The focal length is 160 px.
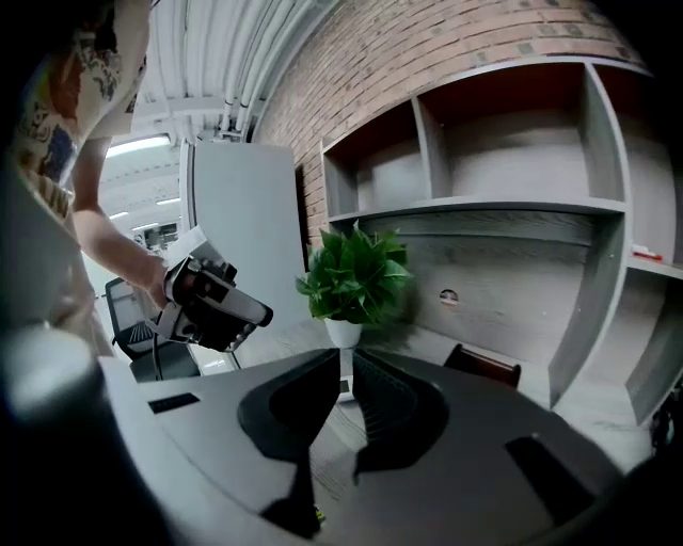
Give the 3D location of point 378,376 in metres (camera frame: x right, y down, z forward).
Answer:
(0.020, 0.064, 0.087)

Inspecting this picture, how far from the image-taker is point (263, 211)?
711 millimetres

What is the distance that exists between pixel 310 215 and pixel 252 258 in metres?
0.39

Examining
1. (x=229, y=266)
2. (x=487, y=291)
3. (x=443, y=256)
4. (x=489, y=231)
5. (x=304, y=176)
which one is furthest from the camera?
(x=304, y=176)

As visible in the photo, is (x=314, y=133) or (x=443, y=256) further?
(x=314, y=133)

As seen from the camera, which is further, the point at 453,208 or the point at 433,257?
the point at 433,257

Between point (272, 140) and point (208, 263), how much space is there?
63.28 inches

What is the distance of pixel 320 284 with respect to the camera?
368mm

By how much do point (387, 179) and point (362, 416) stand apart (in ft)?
1.87

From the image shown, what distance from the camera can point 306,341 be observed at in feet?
1.45

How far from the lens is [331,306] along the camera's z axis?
0.37 meters

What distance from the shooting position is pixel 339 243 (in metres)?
0.30

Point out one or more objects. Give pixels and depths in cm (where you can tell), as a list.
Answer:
- potted green plant [355,277]
- dark brown holder box [482,365]: 17.2 cm

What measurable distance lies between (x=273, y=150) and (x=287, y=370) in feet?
3.17

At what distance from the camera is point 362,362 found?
0.325 feet

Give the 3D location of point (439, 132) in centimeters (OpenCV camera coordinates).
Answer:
(19.7, -29.1, 24.9)

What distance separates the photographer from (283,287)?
2.733 feet

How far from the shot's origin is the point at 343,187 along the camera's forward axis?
0.49 m
